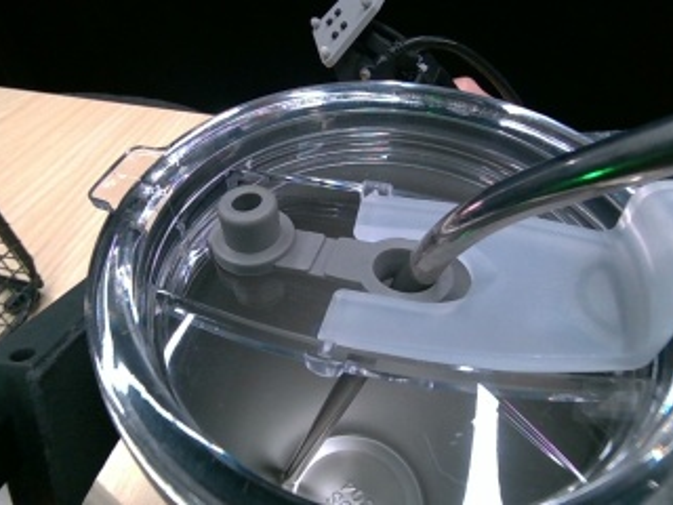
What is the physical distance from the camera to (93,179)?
0.369 meters

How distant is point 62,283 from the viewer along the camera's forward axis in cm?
29.3

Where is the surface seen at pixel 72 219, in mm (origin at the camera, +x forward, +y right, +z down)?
(335, -195, -24)

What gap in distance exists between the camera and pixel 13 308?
0.272m

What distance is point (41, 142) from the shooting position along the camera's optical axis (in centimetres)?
41.1

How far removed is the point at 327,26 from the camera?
0.896 ft

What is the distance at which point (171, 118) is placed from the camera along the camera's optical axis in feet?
1.442

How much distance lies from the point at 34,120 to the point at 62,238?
0.193 meters

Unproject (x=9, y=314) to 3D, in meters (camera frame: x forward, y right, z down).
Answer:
(0.272, -0.197, 0.037)

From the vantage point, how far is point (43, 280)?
278 mm

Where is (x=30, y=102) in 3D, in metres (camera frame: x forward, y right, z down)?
(0.465, -0.315, -0.155)

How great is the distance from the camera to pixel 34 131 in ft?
1.392

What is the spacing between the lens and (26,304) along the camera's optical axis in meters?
0.270
